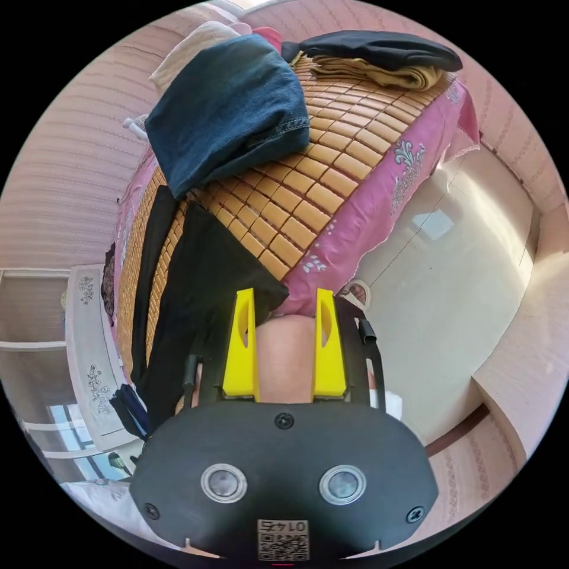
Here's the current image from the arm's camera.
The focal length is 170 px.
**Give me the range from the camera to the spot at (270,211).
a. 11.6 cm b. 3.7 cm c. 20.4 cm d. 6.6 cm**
c

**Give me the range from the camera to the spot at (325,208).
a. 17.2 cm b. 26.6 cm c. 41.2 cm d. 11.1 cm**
a

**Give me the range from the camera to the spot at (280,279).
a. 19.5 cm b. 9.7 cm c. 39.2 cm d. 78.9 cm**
a

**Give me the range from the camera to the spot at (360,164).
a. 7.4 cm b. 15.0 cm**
b

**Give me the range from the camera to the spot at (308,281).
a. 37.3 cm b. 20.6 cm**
b

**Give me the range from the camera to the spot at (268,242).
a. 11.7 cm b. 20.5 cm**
b

